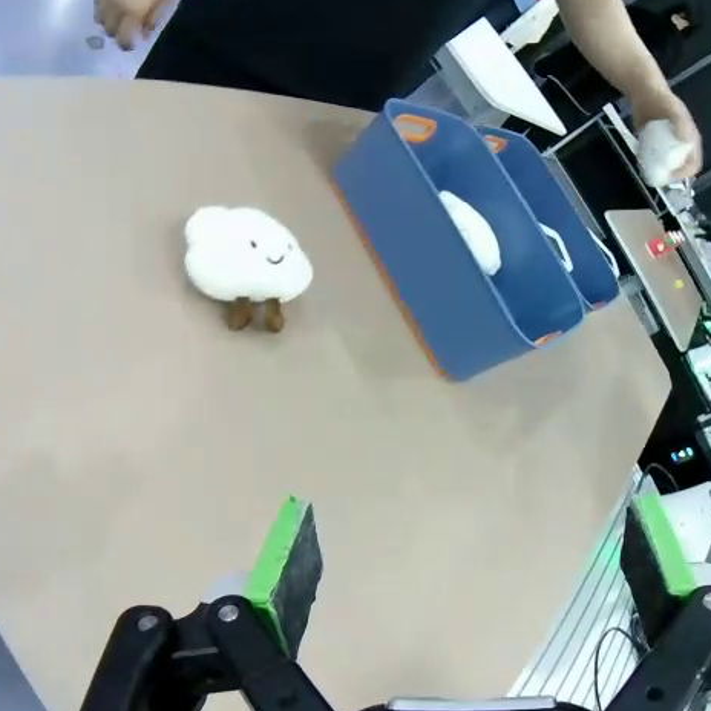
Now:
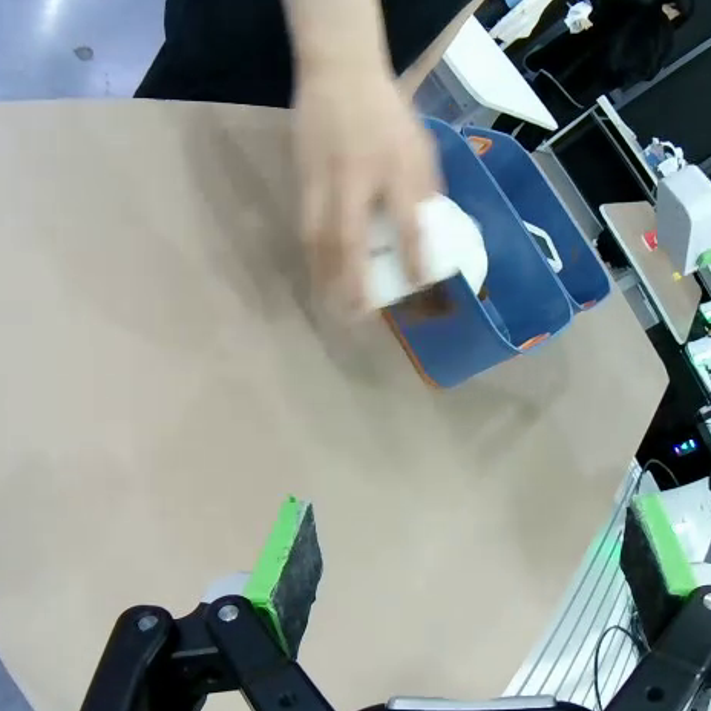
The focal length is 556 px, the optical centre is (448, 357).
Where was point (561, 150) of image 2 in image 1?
[566, 157]
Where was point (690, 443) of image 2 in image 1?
[687, 451]
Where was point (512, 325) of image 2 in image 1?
[525, 322]
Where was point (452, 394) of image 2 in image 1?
[464, 389]
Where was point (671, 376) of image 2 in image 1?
[674, 382]
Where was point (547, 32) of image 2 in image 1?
[556, 40]
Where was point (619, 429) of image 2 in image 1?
[623, 432]
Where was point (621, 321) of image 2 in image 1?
[627, 325]
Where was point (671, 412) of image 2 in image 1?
[669, 421]
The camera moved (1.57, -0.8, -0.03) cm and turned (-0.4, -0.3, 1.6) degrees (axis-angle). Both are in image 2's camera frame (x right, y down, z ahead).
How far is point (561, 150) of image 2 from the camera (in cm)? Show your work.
Match in image 1: (566, 157)
Lens distortion: too large to triangulate
Depth ≈ 490.4 cm
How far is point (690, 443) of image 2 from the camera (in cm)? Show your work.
Match in image 1: (687, 451)
Lens distortion: too large to triangulate
Depth ≈ 231.5 cm
